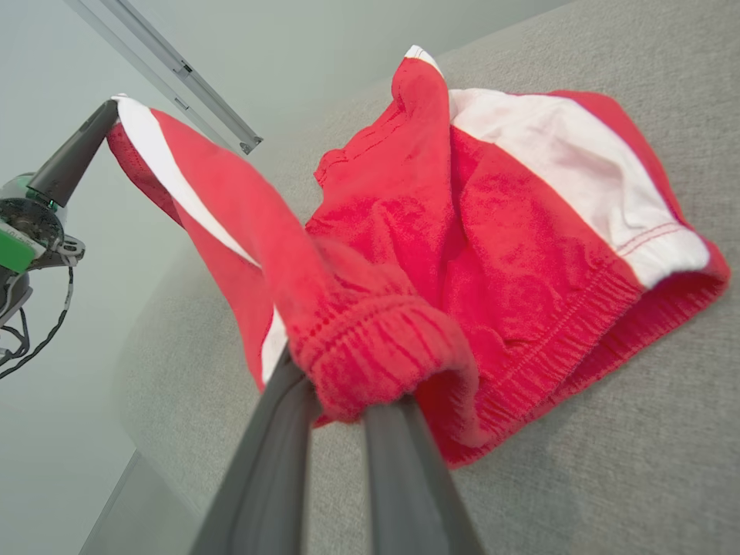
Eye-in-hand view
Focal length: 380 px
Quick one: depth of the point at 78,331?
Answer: About 76.8 centimetres
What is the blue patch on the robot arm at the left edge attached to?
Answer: The patch is green, not blue; it's on the arm near the gripper
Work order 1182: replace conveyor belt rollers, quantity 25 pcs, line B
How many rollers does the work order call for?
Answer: 25 pcs
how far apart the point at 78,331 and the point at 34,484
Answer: About 33.8 centimetres
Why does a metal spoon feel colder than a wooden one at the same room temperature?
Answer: Metal conducts heat away from your hand faster than wood does.
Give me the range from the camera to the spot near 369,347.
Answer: About 7.4 centimetres
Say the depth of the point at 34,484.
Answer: About 71.7 centimetres
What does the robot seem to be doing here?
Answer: It seems to be handling a piece of clothing with two grippers, perhaps to spread or fold it.
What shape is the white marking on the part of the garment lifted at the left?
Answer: A long, narrow stripe
